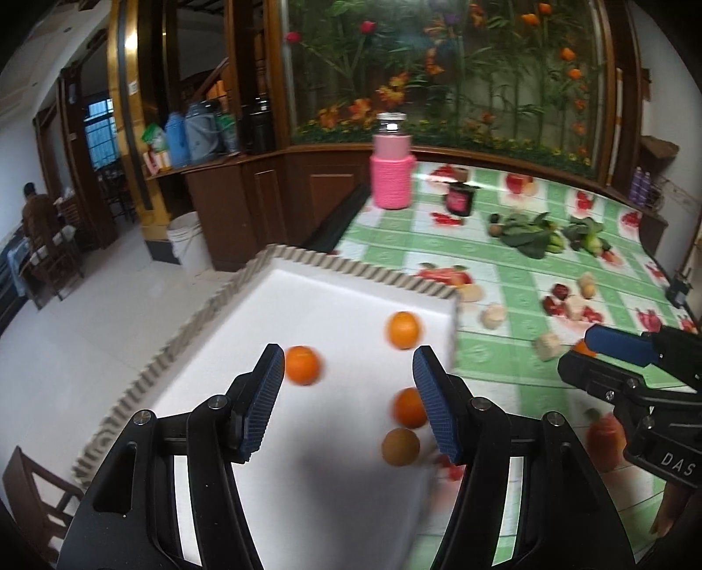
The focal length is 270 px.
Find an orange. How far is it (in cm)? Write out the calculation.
Location: (403, 329)
Edge pixels: (403, 311), (403, 349)
Size in the image = 349 − 311 = 38 px
Actual size ≈ 3.4 cm
Distance from the camera = focal length × actual size / size in the image = 270 × 3.4 / 38 = 24.2 cm
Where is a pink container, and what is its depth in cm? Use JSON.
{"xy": [391, 176], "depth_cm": 46.3}
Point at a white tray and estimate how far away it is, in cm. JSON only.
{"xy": [323, 501], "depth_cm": 13.7}
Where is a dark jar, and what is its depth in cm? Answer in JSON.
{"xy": [459, 198], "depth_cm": 46.3}
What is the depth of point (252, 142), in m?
1.22
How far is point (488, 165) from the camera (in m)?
1.06
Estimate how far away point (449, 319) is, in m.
0.27
